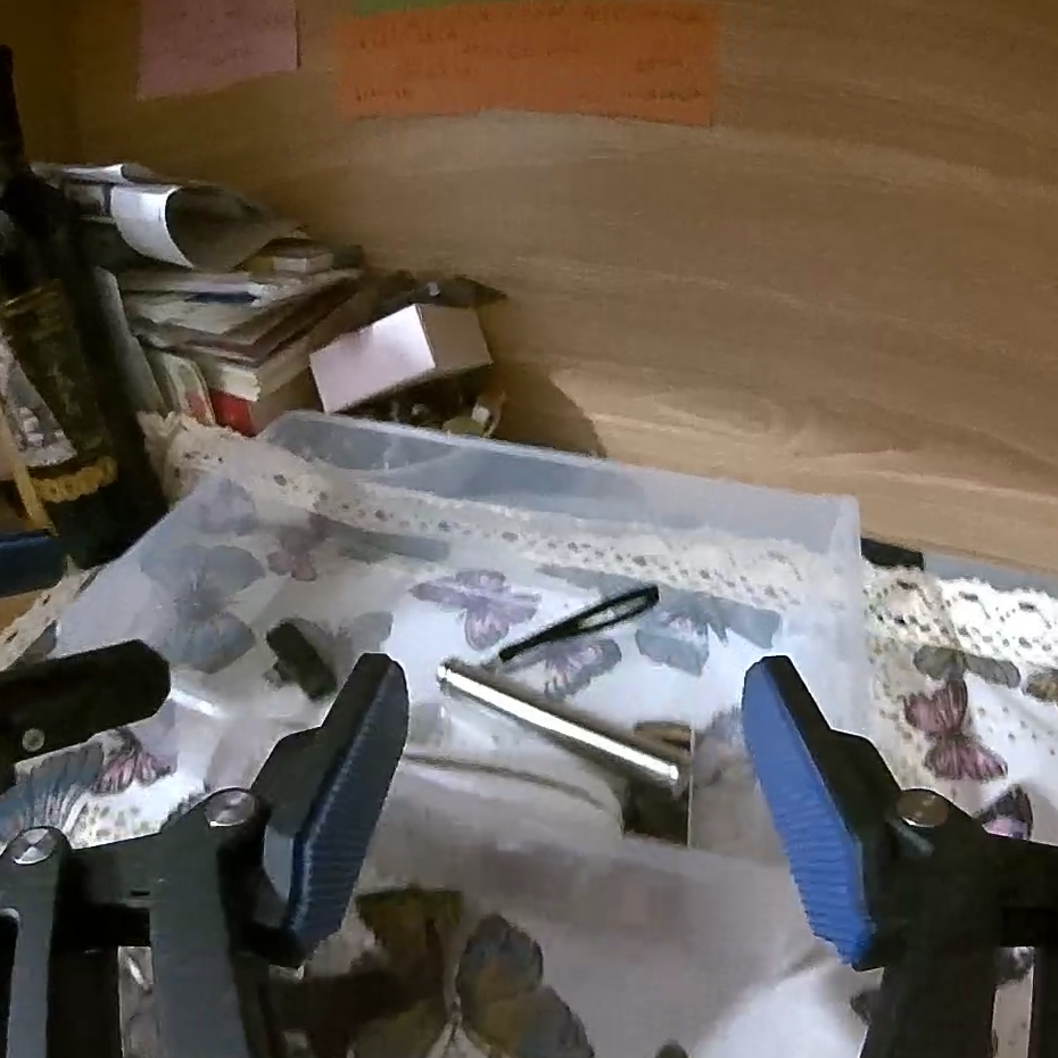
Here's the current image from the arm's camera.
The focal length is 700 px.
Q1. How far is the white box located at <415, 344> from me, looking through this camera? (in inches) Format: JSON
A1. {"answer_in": 13}

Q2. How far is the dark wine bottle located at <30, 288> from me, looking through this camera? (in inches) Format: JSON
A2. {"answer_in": 10}

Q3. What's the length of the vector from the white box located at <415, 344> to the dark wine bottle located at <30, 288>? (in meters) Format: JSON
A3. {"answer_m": 0.20}

